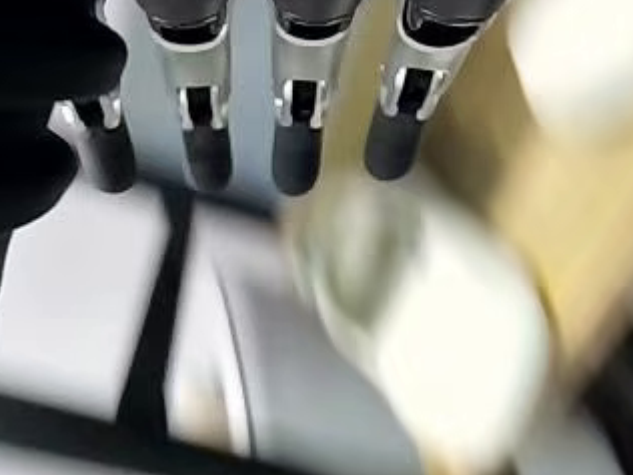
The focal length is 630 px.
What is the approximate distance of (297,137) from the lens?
0.582 ft

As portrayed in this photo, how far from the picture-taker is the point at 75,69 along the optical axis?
5.9 centimetres

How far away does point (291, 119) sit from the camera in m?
0.17

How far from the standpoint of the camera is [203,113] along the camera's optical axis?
16.3 centimetres

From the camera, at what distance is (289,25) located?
13.9 cm

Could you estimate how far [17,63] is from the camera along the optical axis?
0.178 feet

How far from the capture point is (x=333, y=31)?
143 mm

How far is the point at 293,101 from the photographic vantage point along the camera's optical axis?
0.547 ft

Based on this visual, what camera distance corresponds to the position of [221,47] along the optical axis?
0.479 ft

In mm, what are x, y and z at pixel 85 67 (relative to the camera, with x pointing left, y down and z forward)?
(22, -16, 60)

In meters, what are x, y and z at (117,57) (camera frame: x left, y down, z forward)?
(0.020, -0.018, 0.065)
